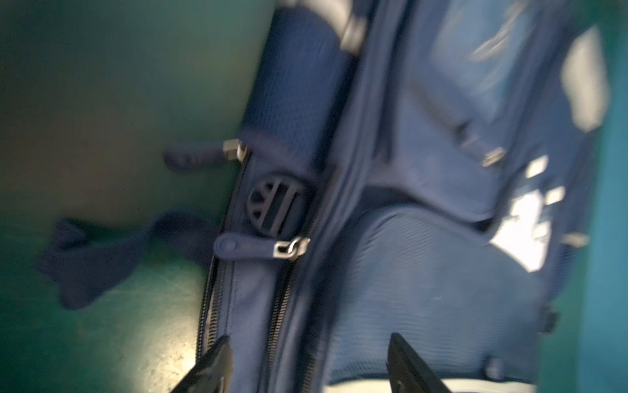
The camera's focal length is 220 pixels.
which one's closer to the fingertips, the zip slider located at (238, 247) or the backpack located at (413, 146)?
the zip slider
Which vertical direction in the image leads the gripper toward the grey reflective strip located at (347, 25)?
up
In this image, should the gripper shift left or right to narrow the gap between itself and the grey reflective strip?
right
